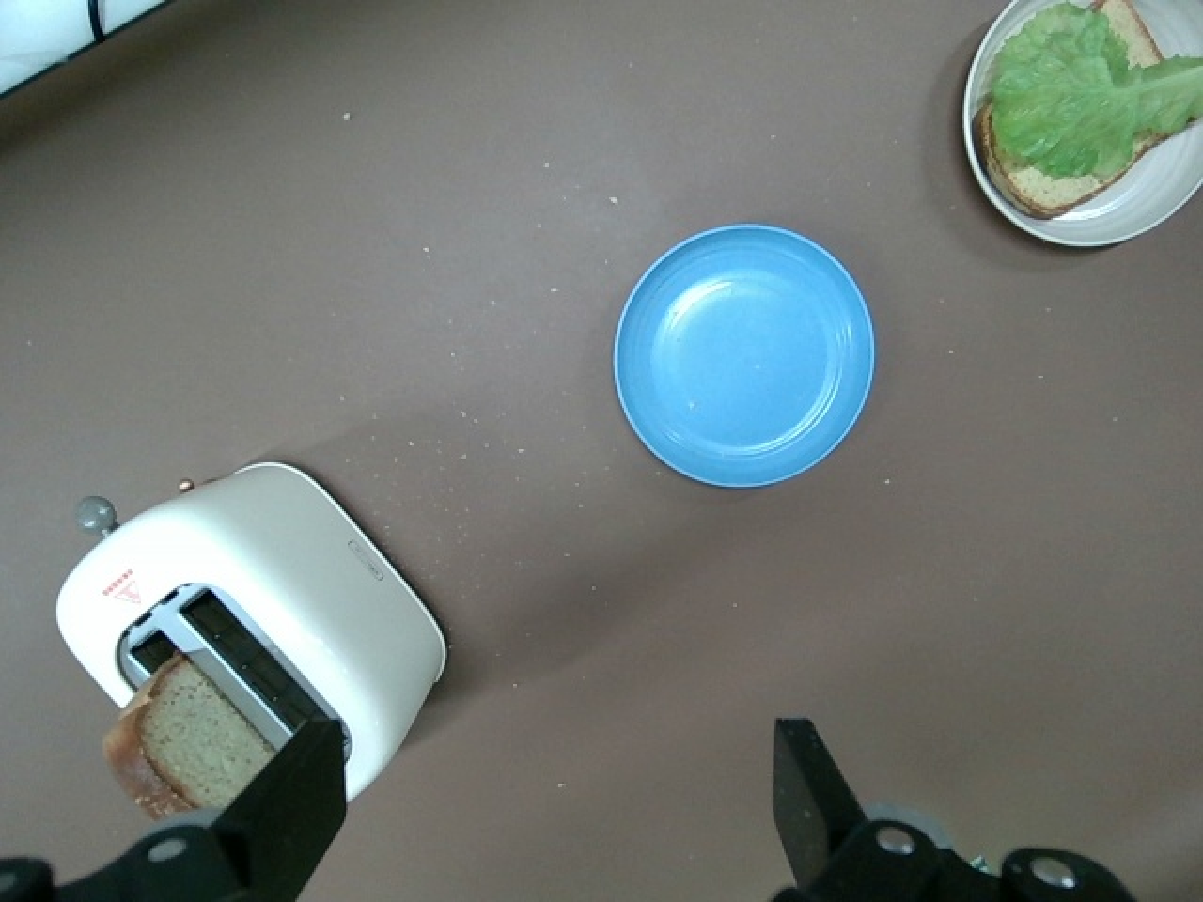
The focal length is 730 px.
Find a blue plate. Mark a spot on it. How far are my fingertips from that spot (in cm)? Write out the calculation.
Where the fingertips would meet: pixel (562, 734), depth ≈ 16.4 cm
Blue plate: pixel (745, 329), depth ≈ 56.2 cm
Forward = object depth − fingertip depth = 56.2 − 16.4 = 39.8 cm
Right of the fingertips ≈ 11.6 cm
Down from the fingertips ≈ -16.2 cm
Straight-line distance = √(forward² + right² + down²) = √(39.8² + 11.6² + (-16.2)²) = 44.5 cm
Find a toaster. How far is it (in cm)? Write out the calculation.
Location: (249, 574)
Edge pixels: (144, 512), (379, 773)
Span in the image = √((379 − 144)² + (773 − 512)²) = 351 px
True span ≈ 21.6 cm
Distance = focal length × true span / span in the image = 730 × 21.6 / 351 = 44.9 cm
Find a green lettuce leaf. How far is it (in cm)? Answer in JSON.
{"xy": [1076, 108], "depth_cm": 51.4}
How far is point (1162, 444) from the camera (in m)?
0.59
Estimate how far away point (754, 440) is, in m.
0.58
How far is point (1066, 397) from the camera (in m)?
0.58
